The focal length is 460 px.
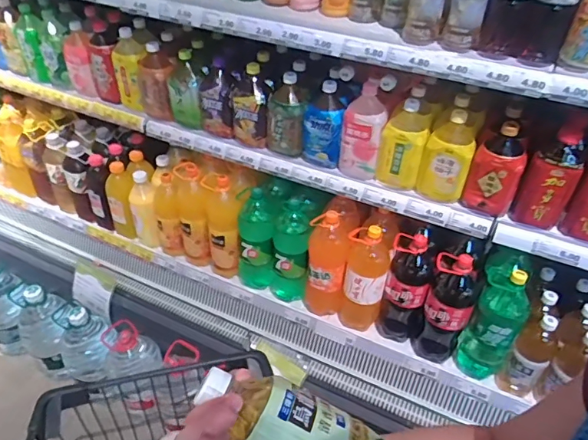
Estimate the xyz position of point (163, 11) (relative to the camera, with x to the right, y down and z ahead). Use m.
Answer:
(-0.287, -0.458, 1.010)

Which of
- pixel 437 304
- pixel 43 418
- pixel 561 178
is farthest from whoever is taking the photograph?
pixel 437 304

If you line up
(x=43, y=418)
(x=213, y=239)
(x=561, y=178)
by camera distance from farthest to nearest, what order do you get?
1. (x=213, y=239)
2. (x=561, y=178)
3. (x=43, y=418)

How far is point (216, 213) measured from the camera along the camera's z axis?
1.219 meters

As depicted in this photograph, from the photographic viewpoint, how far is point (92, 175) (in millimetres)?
1406

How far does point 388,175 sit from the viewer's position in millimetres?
1008

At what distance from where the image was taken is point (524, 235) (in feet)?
3.026

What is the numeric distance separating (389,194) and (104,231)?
944 mm

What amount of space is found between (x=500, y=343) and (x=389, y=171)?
439 millimetres

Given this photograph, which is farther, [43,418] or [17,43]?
[17,43]

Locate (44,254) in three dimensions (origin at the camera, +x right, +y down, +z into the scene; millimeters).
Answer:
(-809, 113, 1497)

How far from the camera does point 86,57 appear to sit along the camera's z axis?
1282 millimetres

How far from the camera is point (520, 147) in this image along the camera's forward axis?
86.7cm

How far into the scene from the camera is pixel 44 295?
139.5 cm

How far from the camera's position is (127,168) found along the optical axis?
4.506 ft

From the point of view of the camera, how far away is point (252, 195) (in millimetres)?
1165

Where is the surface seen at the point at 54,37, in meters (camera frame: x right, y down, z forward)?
(-0.673, -0.514, 1.294)

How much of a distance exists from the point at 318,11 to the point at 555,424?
2.779 ft

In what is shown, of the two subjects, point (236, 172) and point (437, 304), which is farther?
point (236, 172)

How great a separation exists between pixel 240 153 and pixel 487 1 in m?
0.648

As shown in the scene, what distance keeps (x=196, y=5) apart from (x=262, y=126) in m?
0.295

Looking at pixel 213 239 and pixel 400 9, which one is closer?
pixel 400 9

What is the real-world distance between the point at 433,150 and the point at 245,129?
453 mm
